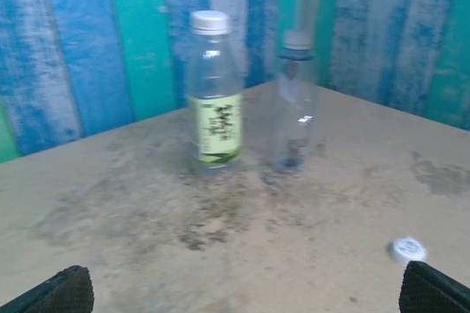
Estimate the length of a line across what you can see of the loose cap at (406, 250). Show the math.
Actual size ≈ 3.3 cm
Opposite edges: (390, 255), (423, 246)
Apparent size = √((423 - 390)² + (255 - 246)²) = 34 px
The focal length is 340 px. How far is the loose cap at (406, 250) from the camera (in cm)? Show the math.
Depth = focal length × actual size / apparent size = 340 × 3.3 / 34 = 33.0 cm
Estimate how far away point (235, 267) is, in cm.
32.8
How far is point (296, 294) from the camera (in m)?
0.302
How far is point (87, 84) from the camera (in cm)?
55.0
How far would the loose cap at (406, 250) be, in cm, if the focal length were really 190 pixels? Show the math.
Depth = focal length × actual size / apparent size = 190 × 3.3 / 34 = 18.4 cm
